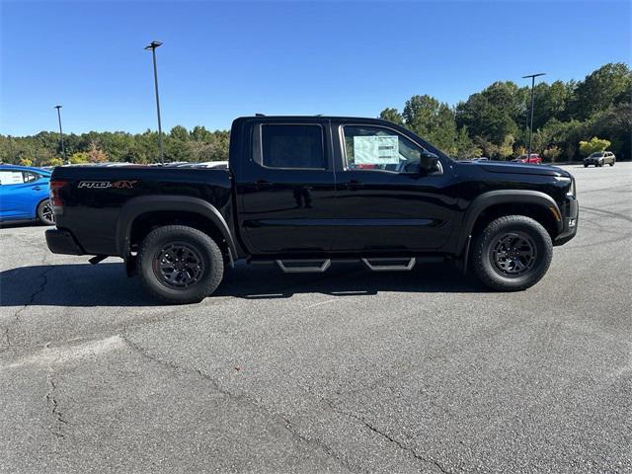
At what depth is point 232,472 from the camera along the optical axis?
2201 mm

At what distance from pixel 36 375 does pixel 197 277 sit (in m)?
1.76

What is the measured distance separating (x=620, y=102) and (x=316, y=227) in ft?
301

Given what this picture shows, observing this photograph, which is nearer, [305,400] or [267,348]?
[305,400]

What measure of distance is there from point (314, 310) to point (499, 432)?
88.7 inches

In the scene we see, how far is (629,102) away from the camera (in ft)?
226

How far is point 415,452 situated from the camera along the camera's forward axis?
7.61 feet

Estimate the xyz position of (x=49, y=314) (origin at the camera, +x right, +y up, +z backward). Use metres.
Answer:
(-2.75, -0.80, -4.50)

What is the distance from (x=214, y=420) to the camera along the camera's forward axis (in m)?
2.64

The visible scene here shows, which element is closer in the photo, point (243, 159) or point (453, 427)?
point (453, 427)

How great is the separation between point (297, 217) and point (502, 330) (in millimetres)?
2255

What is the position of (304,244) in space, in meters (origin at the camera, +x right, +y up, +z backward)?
(-0.12, -0.08, -4.74)

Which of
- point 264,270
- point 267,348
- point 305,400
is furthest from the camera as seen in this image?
point 264,270

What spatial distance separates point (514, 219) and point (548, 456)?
302cm

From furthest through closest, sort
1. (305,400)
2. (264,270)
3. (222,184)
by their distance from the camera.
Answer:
1. (264,270)
2. (222,184)
3. (305,400)

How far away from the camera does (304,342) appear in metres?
3.70

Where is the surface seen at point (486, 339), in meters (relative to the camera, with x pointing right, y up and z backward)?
(1.45, -0.87, -3.71)

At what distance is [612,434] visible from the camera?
2.44m

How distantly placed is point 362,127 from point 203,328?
2.68 meters

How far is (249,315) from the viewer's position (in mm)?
4344

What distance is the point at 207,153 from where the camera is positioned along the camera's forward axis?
50688 millimetres

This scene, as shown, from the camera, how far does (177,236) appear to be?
456cm

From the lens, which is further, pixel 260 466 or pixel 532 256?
pixel 532 256
